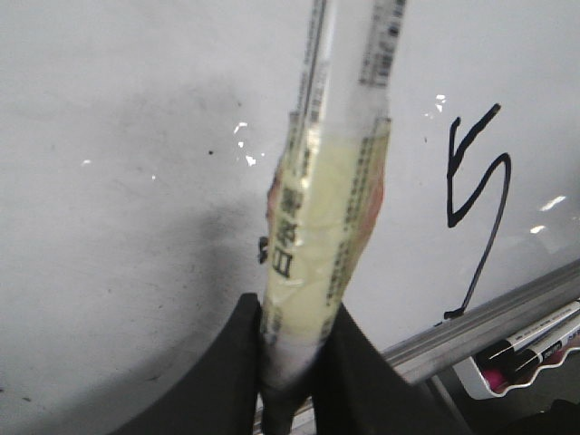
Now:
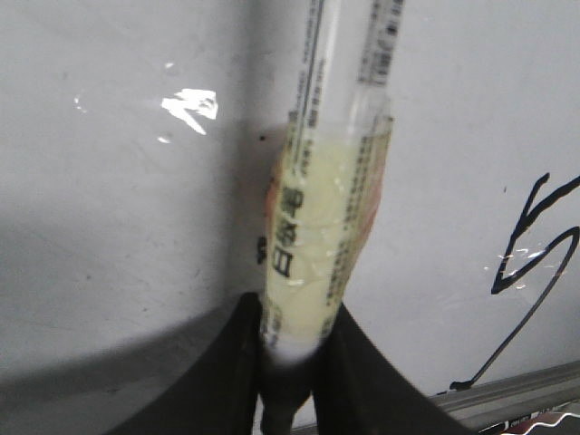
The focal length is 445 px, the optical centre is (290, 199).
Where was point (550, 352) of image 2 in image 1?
[526, 266]
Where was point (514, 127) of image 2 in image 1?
[412, 88]
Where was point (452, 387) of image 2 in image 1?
[446, 317]
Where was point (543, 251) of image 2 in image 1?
[481, 182]
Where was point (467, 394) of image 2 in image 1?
[462, 320]
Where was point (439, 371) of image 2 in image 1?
[428, 305]
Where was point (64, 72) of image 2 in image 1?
[51, 142]
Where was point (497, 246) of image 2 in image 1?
[438, 186]
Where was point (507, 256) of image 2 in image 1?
[450, 192]
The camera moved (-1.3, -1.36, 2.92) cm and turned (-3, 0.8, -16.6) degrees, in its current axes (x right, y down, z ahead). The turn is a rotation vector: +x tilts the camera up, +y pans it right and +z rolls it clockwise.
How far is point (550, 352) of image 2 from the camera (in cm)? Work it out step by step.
In image 1: (526, 266)
Lens distortion: small
With the camera's turn undone = (526, 266) rotated by (3, -0.8, 16.6) degrees = (491, 305)
Disparity in x = 491 - 550 = -59 px
Pixels from centre = 491 - 290 = 201 px
Depth = (focal length * move right - pixels from centre * move ahead) / disparity = (445 * (-1.3) - 201 * 2.92) / (-59) = (-578.5 - 586.92) / (-59) = -1165.42 / (-59) = 19.8 cm
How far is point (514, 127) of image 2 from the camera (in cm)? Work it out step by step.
In image 1: (412, 88)
Lens distortion: small
With the camera's turn undone = (412, 88) rotated by (3, -0.8, 16.6) degrees = (437, 103)
Disparity in x = 437 - 514 = -77 px
Pixels from centre = 437 - 290 = 147 px
Depth = (focal length * move right - pixels from centre * move ahead) / disparity = (445 * (-1.3) - 147 * 2.92) / (-77) = (-578.5 - 429.24) / (-77) = -1007.74 / (-77) = 13.1 cm
